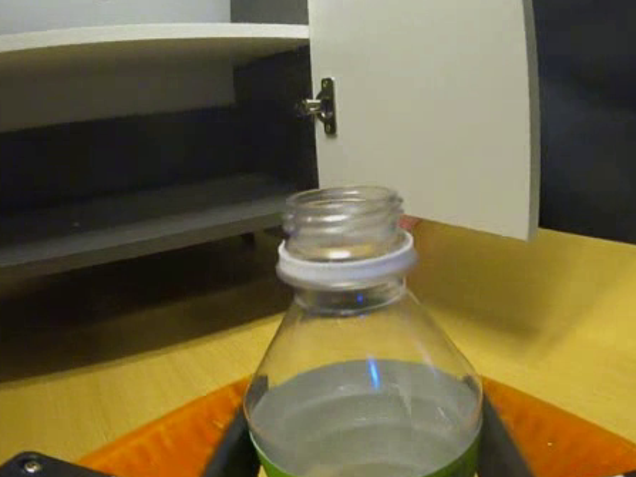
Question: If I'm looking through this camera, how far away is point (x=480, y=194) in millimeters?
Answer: Approximately 304 millimetres.

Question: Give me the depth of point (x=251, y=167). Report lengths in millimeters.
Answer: Approximately 651 millimetres.

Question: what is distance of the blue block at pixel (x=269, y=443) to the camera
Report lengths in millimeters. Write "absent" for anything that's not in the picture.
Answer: absent

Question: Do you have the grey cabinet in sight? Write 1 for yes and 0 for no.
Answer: 1

